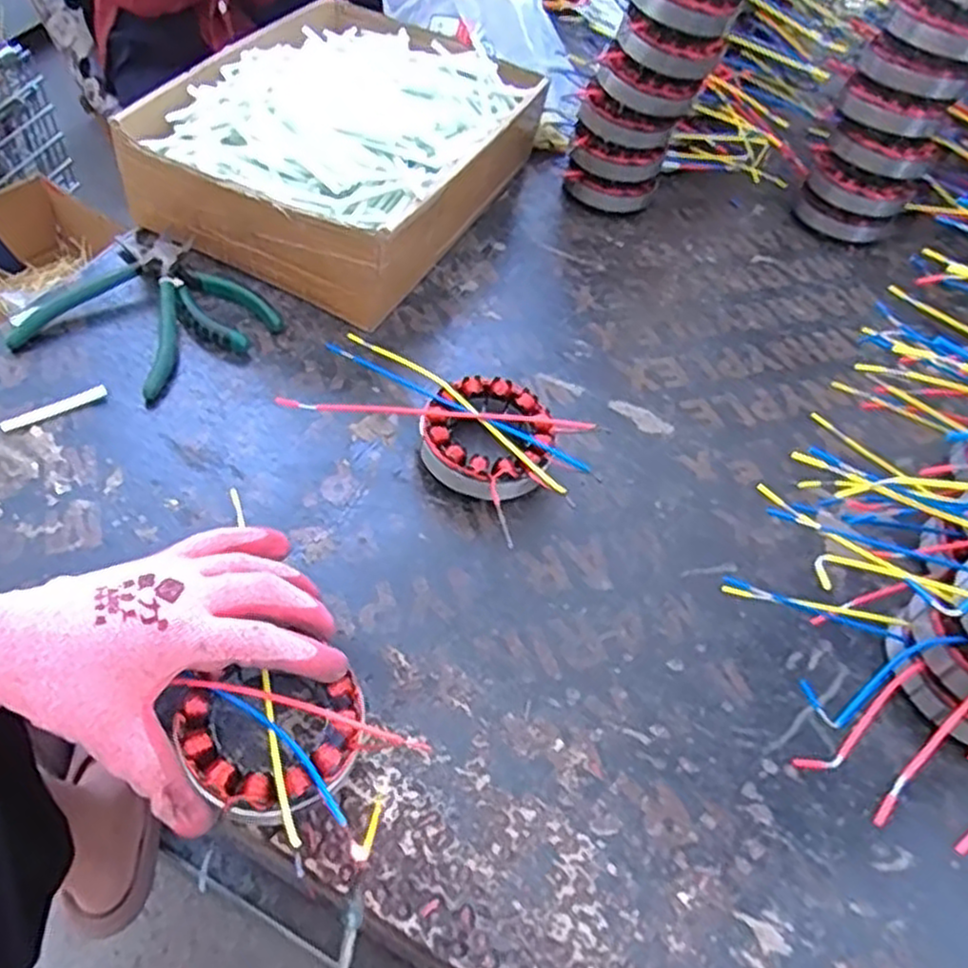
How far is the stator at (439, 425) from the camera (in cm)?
50.8
